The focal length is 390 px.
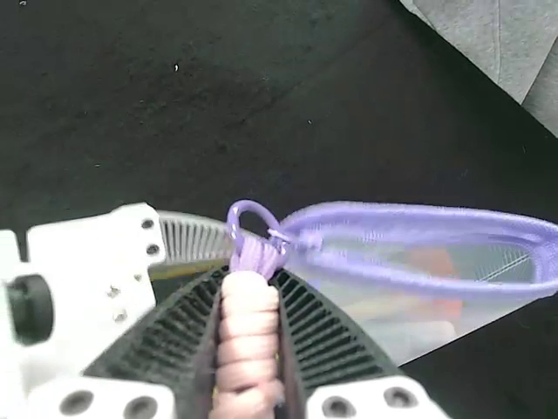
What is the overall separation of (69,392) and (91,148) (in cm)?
34.0

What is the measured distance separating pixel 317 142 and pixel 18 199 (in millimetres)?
279

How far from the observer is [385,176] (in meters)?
0.383

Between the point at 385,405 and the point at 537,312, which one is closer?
the point at 385,405

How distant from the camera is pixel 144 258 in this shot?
0.151 metres

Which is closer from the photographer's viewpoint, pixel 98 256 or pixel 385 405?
pixel 385 405

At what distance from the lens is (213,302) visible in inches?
4.29

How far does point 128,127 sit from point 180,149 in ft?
0.181

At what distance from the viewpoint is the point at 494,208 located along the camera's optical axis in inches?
14.91

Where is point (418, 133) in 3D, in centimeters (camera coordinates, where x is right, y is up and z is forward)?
(14.5, 7.3, 40.0)

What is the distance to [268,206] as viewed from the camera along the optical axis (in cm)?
36.7

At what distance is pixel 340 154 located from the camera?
15.26 inches

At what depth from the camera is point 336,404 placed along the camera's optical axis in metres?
0.076

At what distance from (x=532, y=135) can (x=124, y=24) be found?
17.31 inches

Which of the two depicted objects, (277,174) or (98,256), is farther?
(277,174)

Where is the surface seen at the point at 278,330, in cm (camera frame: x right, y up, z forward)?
(0.1, -3.4, 10.6)

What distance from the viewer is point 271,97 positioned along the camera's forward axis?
0.403 metres
